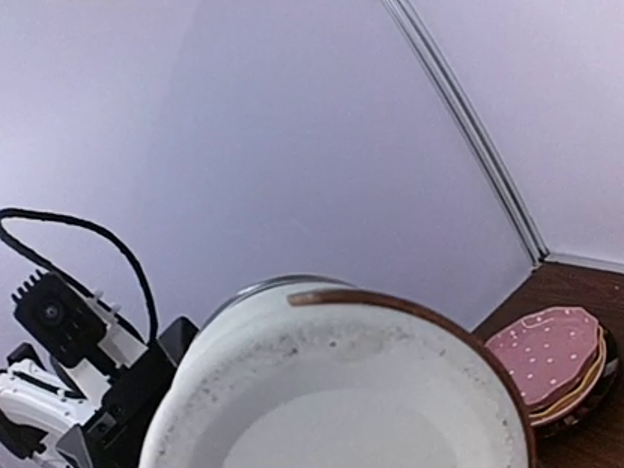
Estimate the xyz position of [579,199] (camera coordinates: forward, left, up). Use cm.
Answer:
(75.6, -43.7, 5.5)

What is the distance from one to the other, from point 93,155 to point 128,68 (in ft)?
0.458

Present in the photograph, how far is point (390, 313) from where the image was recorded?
0.076m

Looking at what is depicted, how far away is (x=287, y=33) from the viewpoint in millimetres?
772

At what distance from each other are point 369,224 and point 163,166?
0.342 meters

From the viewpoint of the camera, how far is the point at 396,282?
858 millimetres

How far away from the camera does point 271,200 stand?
784 millimetres

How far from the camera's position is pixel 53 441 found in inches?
19.81

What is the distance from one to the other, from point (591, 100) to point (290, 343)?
0.689m

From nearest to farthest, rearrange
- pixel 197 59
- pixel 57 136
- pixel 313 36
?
pixel 57 136 → pixel 197 59 → pixel 313 36

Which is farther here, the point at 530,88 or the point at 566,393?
the point at 530,88

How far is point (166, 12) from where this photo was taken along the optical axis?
27.99 inches

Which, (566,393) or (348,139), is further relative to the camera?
(348,139)

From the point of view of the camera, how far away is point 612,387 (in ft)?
1.757

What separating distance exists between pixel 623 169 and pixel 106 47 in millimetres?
778

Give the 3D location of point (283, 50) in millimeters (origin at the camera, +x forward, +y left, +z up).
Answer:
(772, 46, 289)

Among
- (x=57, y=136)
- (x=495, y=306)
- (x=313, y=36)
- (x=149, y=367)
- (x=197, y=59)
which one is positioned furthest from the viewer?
(x=495, y=306)

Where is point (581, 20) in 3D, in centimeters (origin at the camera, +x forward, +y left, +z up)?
(54.1, -33.8, 26.8)

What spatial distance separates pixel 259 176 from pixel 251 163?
24 millimetres

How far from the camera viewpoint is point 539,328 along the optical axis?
65.6cm

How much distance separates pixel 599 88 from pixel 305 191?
46.3 centimetres

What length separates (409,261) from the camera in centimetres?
86.3
